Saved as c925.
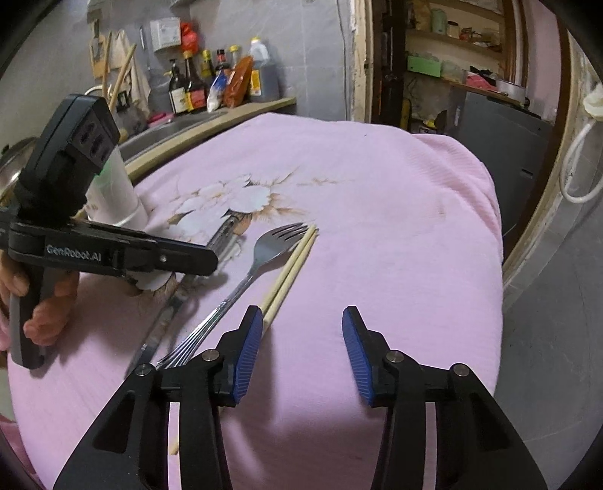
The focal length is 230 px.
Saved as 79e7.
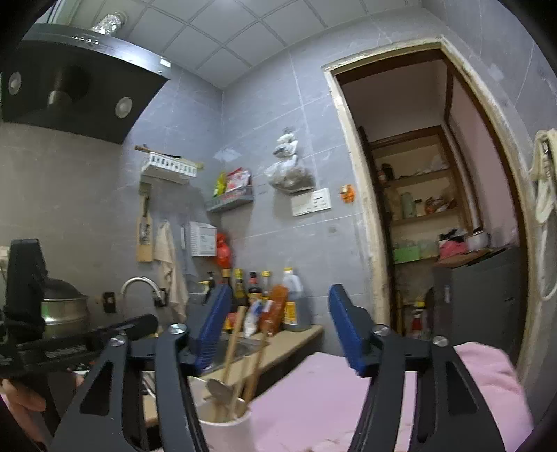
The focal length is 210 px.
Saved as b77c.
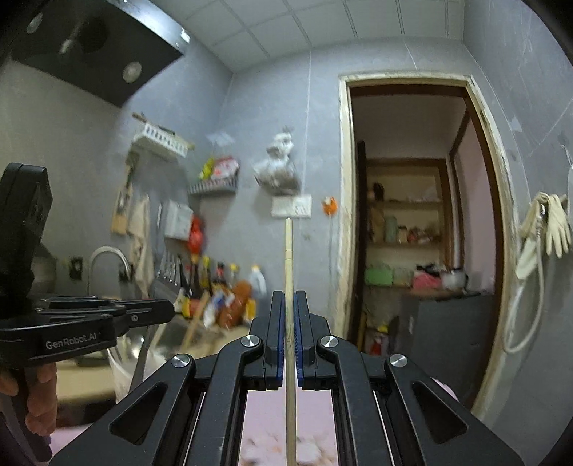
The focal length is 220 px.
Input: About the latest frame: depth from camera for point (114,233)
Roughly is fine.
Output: 70 centimetres
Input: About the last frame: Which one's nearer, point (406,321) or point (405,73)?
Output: point (405,73)
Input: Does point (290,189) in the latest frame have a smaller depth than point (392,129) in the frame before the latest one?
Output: yes
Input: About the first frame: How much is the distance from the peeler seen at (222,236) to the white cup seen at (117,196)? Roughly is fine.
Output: 13 centimetres
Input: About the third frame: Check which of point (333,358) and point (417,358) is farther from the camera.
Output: point (417,358)
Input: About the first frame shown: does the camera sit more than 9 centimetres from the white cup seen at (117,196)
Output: yes
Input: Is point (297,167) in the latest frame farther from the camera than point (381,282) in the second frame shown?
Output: yes
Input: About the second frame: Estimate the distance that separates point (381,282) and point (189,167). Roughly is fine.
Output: 95 centimetres
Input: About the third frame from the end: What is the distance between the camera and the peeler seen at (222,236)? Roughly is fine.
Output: 20 centimetres
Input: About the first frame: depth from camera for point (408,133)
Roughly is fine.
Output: 30 centimetres
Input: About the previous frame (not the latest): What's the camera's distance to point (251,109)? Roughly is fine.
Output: 114 centimetres
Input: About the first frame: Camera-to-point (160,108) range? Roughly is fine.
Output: 72 centimetres
